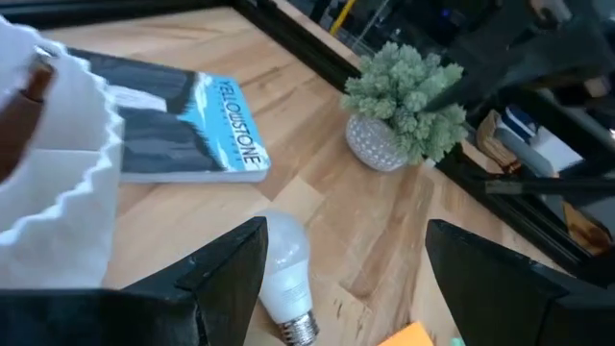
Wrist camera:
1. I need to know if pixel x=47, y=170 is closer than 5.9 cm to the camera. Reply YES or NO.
NO
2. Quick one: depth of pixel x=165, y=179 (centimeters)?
It's about 25.0 cm away.
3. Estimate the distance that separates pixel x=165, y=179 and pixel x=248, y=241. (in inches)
I'd say 7.7 in.
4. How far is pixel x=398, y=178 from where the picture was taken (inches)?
Depth: 16.6 in.
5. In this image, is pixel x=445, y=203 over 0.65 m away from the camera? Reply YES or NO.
NO
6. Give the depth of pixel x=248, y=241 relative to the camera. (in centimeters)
Close to 8.3 cm.
